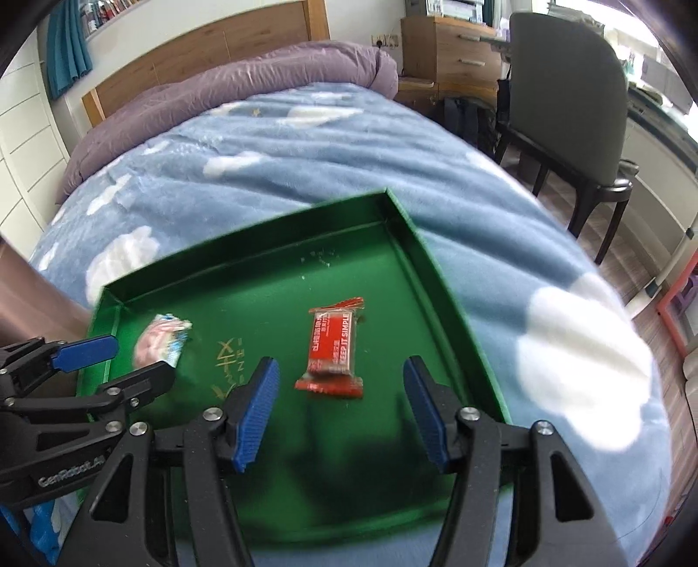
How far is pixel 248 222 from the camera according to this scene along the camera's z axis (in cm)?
24.6

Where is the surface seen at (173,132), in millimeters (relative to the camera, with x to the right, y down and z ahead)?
(-546, -522, 638)

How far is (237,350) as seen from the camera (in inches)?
6.86

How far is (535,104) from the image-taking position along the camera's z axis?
474mm

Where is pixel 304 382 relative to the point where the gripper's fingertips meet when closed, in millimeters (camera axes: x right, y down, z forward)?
(-21, 14, 14)

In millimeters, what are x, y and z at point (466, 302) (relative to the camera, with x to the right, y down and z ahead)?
(85, 7, 169)

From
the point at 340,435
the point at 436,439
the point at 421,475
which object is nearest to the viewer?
the point at 436,439

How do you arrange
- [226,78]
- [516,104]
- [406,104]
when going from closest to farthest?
[516,104]
[226,78]
[406,104]

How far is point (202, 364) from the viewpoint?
0.171 meters

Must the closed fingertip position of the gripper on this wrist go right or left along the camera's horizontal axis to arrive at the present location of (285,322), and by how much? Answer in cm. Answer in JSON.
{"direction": "left", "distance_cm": 3.9}

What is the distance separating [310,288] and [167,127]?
1.014 meters

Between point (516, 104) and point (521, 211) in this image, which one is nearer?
point (521, 211)

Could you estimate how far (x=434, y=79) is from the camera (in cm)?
101.0

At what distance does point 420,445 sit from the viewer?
125 mm

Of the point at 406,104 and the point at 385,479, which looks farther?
the point at 406,104

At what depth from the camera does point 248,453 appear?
0.071 m

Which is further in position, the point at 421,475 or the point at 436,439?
the point at 421,475

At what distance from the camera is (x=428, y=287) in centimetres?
16.9

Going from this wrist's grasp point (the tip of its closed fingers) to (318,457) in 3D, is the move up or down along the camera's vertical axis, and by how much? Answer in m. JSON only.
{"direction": "down", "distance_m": 0.055}

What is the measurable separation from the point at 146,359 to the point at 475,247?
270mm

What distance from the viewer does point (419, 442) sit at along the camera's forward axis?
0.126m

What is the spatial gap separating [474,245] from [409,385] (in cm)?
14.5

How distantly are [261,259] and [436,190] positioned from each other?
18.1 centimetres

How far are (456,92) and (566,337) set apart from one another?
59.00 inches

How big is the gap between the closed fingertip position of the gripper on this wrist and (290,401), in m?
0.048

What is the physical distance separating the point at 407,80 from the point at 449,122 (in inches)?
13.34

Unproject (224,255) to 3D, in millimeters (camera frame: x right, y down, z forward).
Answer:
(-100, -31, 215)
